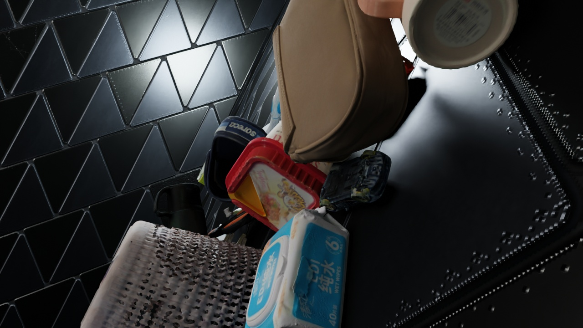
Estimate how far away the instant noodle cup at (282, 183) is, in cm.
52.7
